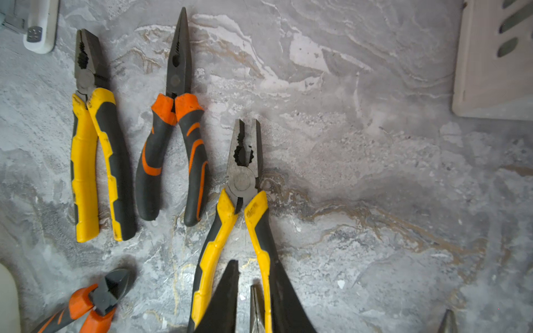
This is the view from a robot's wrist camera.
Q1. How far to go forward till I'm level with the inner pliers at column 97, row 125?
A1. Roughly 9.2 cm.

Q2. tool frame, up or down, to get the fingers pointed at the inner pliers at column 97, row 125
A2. For pointing at the inner pliers at column 97, row 125, the required vertical shift in the gripper's own frame is up.

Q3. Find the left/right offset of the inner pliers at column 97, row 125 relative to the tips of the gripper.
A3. Roughly 13.6 cm to the left for the inner pliers at column 97, row 125.

